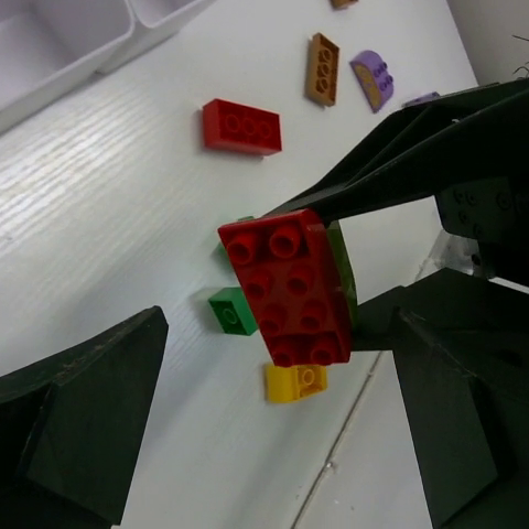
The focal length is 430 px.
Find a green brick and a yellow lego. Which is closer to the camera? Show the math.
Green brick: pixel (230, 308), depth ≈ 31.9 cm
Yellow lego: pixel (289, 385), depth ≈ 35.3 cm
Depths: 31.9 < 35.3
Closer to the camera: green brick
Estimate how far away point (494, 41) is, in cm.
69.7
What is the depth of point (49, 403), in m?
0.080
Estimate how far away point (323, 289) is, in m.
0.149
